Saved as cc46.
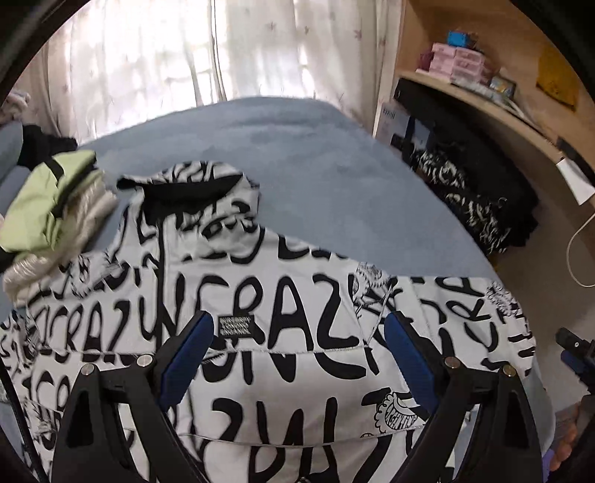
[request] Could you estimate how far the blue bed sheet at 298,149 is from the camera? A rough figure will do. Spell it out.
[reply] Five hundred fifty-one millimetres.
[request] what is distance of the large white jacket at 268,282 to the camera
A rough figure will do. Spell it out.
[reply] Three hundred four millimetres.
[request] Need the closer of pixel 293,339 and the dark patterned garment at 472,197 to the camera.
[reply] Pixel 293,339.
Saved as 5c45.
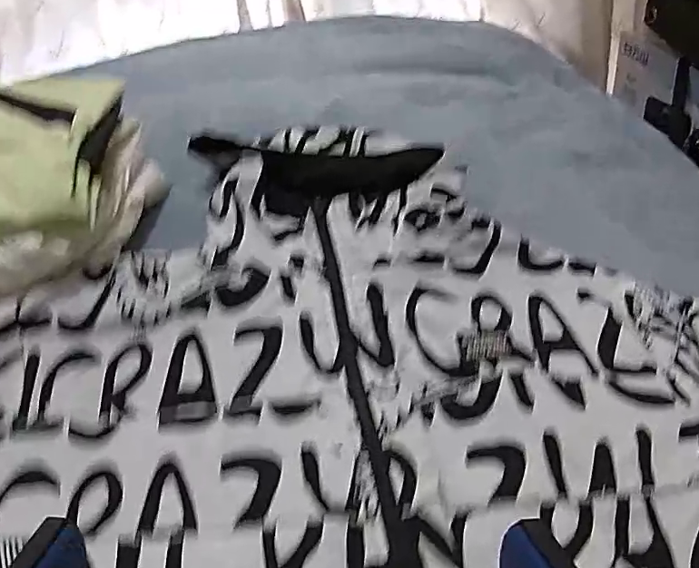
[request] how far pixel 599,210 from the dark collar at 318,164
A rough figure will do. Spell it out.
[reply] Three hundred twenty millimetres.
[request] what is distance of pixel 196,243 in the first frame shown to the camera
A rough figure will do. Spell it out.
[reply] Three hundred fourteen millimetres.
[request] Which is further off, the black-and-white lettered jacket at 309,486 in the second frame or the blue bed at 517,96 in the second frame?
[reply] The blue bed.
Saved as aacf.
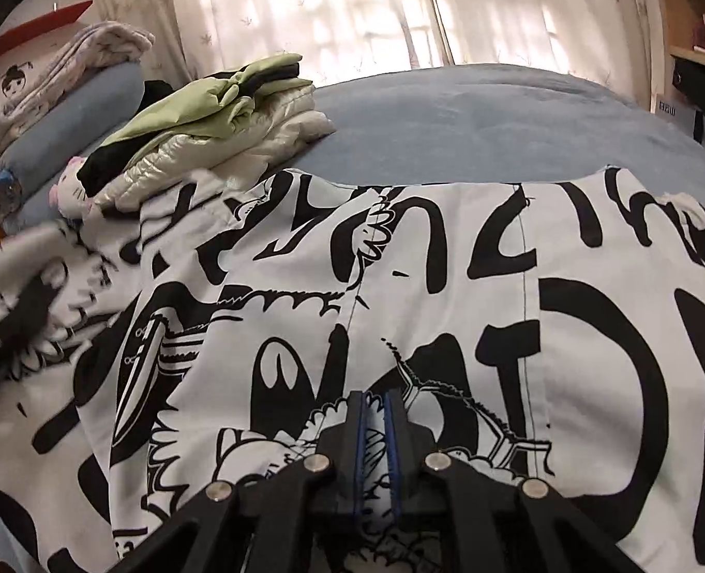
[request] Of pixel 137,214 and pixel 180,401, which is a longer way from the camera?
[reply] Pixel 137,214.
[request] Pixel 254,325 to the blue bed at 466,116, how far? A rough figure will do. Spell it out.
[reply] Four hundred twelve millimetres.
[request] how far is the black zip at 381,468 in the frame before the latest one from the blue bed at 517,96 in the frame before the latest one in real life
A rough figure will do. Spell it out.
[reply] Seven hundred eight millimetres.
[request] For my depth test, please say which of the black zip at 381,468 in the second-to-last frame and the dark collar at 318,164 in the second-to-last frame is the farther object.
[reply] The dark collar.
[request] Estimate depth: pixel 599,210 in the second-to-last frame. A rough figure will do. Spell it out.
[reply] Five hundred ninety-five millimetres.
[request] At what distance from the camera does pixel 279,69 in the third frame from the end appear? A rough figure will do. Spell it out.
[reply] Eight hundred fifty-nine millimetres.
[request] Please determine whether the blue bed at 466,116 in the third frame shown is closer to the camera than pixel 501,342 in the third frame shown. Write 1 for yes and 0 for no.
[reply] 0
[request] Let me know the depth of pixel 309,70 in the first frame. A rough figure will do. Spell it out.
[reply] Eight hundred ninety-five millimetres.
